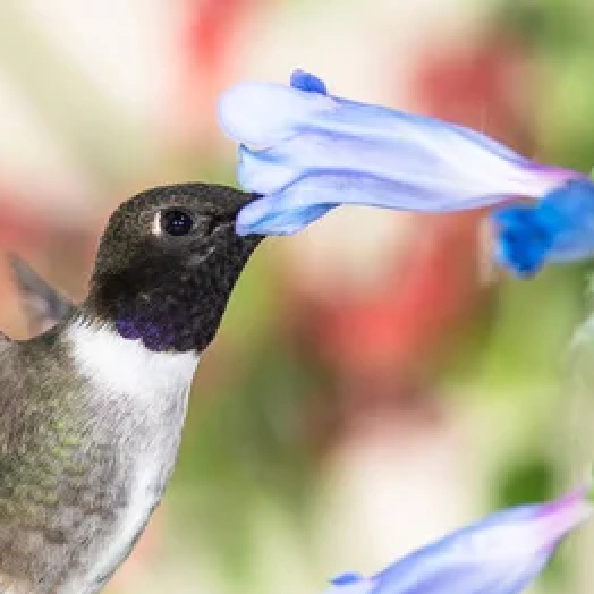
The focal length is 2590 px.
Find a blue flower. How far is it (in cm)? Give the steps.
Pixel: (363, 157)
Edges: (227, 134), (581, 175)
Span in pixels = sqrt((581 - 227)**2 + (175 - 134)**2) = 356 px
Actual span ~ 2.7 cm
Depth = focal length * actual span / span in pixels = 2590 * 2.7 / 356 = 19.6 cm
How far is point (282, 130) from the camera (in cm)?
19.4
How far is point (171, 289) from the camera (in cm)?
21.3
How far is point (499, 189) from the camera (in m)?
0.202
